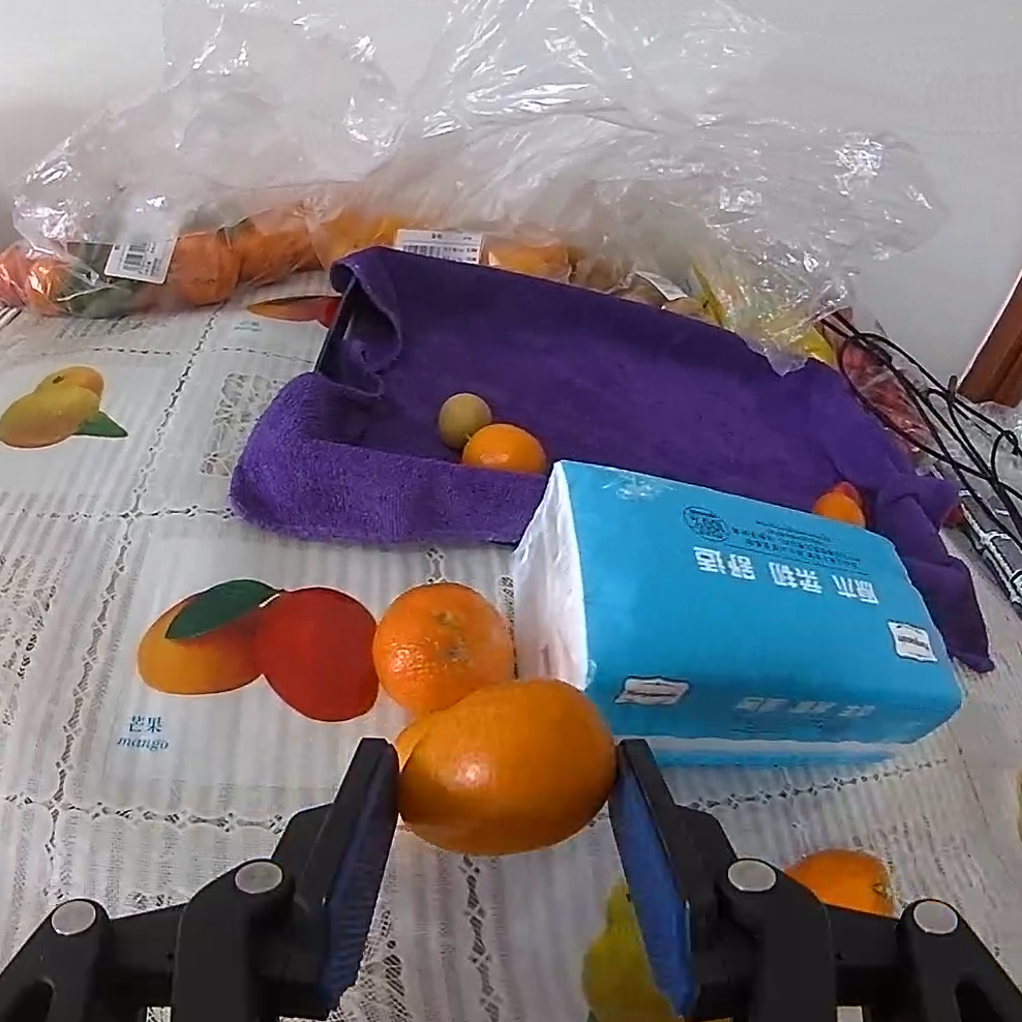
> If depth keying removed only the more distant of the small oval orange fruit at (510,770) and the smaller orange fruit at (504,447), would the smaller orange fruit at (504,447) stay in the picture?
No.
> Someone ordered these by distance from the lens, farthest first: the smaller orange fruit at (504,447), then the small oval orange fruit at (510,770). Is that wrong or correct?
Correct.
